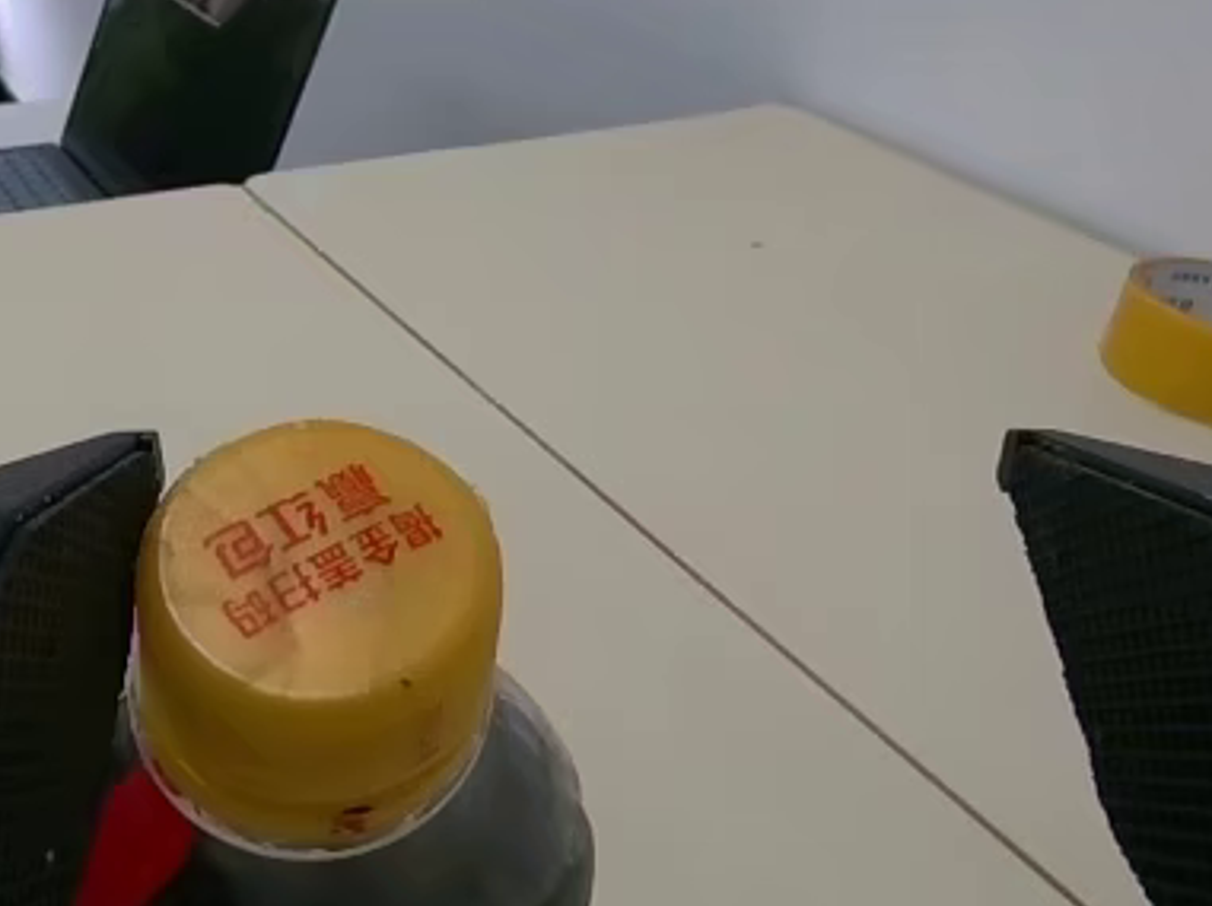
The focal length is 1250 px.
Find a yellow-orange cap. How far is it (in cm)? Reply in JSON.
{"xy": [319, 567], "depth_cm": 9.2}
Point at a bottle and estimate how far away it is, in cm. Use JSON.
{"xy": [332, 901], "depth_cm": 10.5}
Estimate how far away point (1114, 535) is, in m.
0.09
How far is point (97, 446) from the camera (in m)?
0.09
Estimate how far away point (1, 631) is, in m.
0.07
